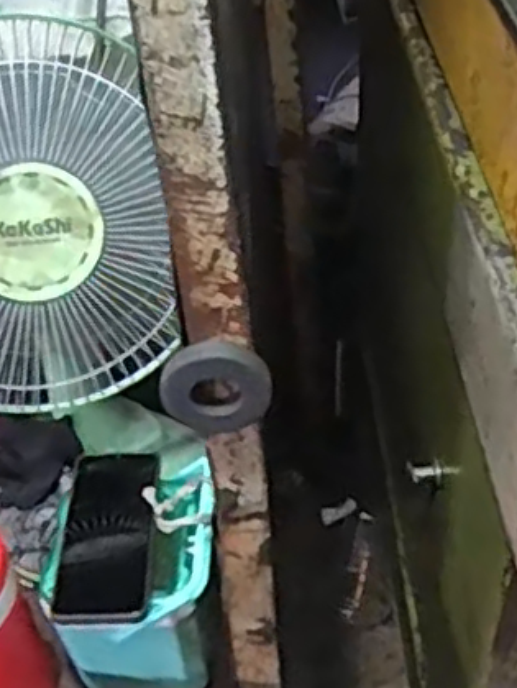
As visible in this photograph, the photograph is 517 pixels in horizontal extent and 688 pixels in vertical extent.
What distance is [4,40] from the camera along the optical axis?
78.1 centimetres

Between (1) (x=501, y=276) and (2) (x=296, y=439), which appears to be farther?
(2) (x=296, y=439)

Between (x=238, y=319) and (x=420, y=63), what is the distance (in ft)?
1.528

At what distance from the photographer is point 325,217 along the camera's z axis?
179.1 cm

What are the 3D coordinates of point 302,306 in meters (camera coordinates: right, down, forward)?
(0.066, -0.057, 1.372)

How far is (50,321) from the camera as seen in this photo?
0.772m

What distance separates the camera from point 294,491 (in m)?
1.510

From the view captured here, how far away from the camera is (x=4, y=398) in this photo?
2.699 ft

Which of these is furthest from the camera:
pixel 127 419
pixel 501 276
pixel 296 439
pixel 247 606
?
pixel 296 439

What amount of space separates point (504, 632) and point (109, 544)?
397mm

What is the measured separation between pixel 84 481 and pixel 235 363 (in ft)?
1.461

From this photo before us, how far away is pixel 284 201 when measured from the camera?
4.149 feet

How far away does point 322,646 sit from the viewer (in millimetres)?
1368

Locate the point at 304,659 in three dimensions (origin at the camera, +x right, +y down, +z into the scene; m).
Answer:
(0.065, 0.449, 1.379)

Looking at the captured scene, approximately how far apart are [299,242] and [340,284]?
0.322 meters

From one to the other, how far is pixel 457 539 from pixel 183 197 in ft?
1.888

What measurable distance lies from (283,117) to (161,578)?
0.606 m

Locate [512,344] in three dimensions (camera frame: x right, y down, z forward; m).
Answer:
(0.168, -0.001, 0.615)

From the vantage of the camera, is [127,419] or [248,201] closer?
[127,419]

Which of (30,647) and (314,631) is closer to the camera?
(30,647)

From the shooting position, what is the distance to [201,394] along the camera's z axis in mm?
584

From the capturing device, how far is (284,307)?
1362 millimetres

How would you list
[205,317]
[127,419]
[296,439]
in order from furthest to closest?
[296,439]
[127,419]
[205,317]
